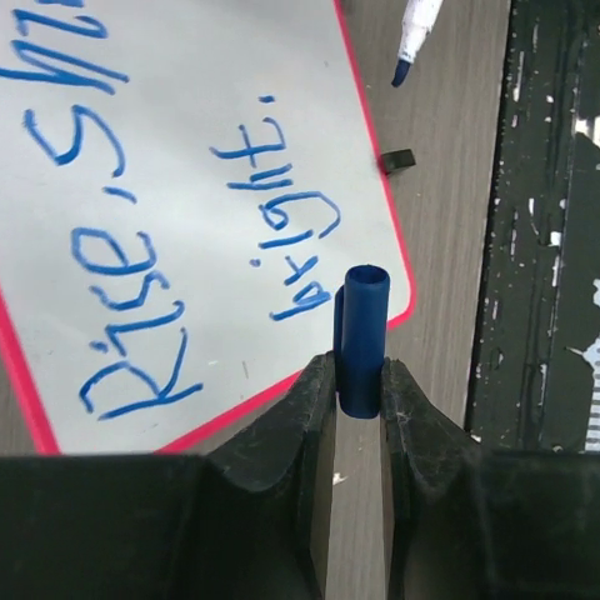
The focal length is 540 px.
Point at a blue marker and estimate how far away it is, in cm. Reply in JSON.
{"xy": [361, 300], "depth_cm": 13.0}
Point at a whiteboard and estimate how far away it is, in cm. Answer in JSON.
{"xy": [148, 138], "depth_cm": 24.8}
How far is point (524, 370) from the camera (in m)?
0.448
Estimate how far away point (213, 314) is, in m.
0.263
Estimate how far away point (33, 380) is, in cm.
19.4
